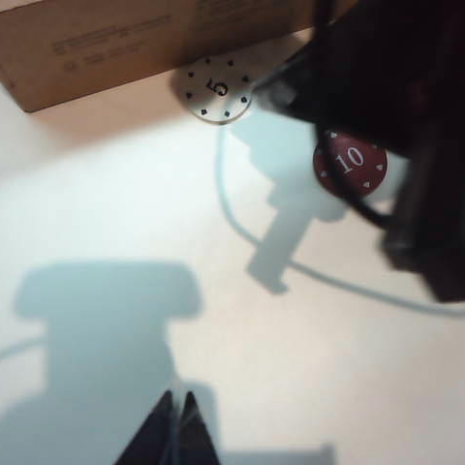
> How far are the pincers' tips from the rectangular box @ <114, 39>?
My estimate: 178 millimeters.
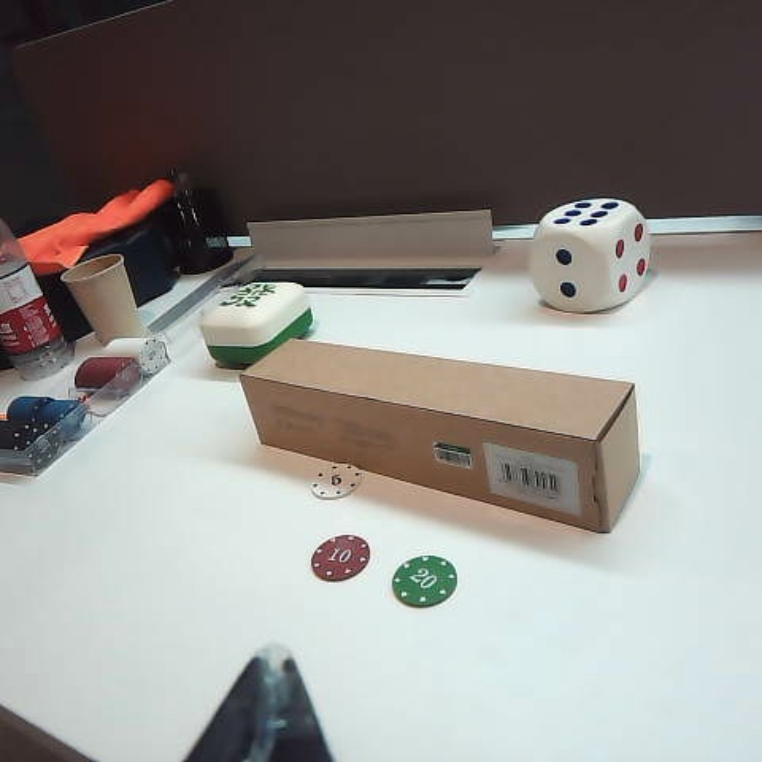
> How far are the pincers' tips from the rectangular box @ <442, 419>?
My estimate: 374 millimeters.
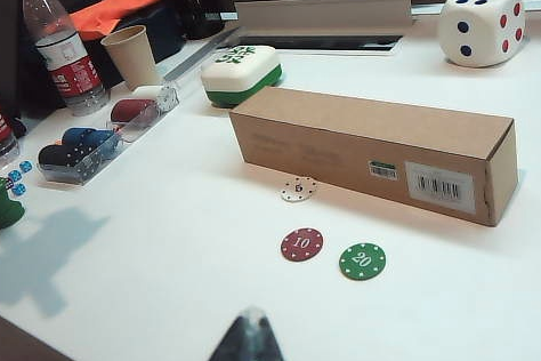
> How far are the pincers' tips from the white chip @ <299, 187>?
My estimate: 439 millimeters.
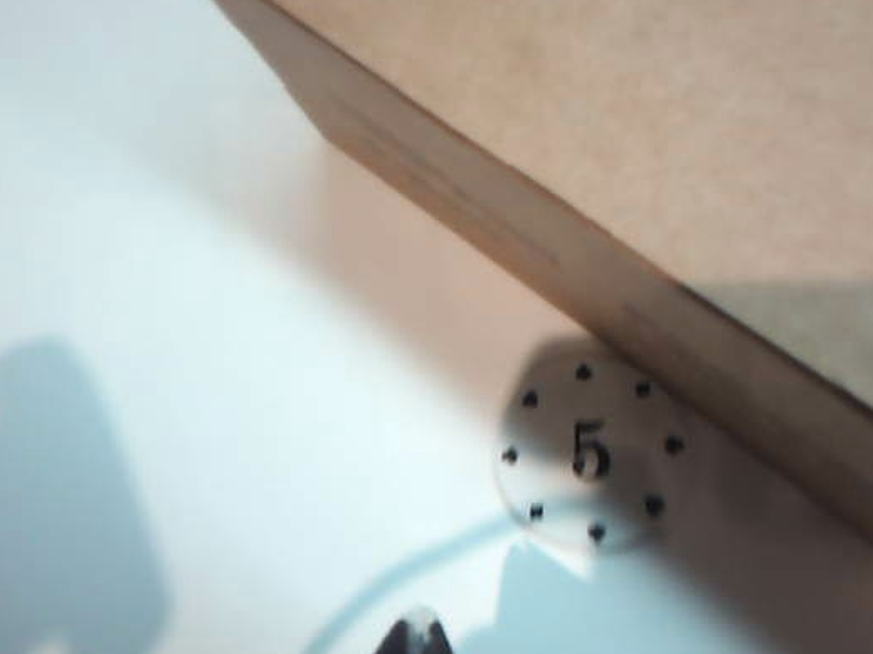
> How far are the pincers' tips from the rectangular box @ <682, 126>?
My estimate: 69 millimeters.
